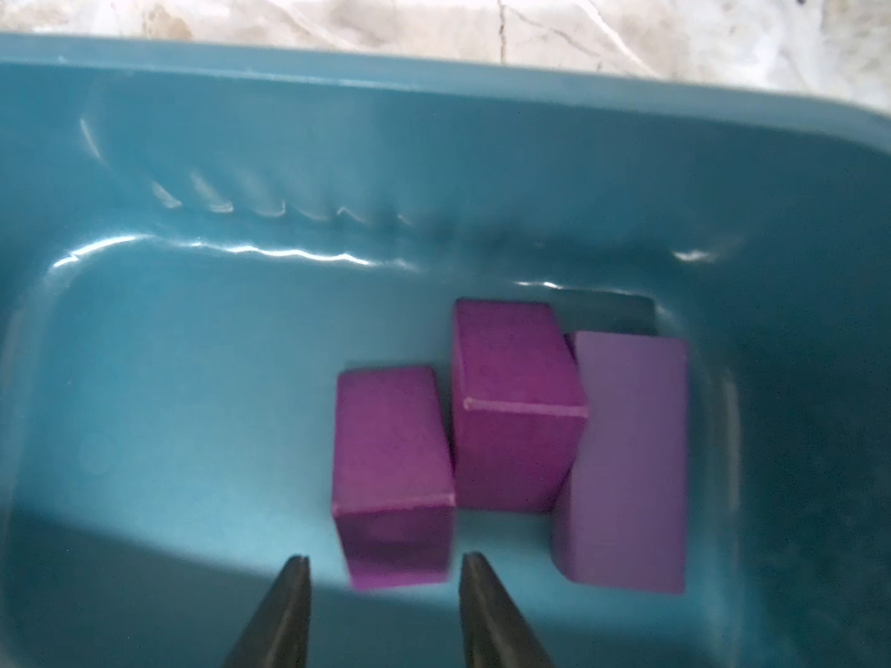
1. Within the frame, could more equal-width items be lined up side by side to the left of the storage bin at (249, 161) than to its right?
No
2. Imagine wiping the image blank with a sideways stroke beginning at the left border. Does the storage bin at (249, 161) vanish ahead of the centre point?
Yes
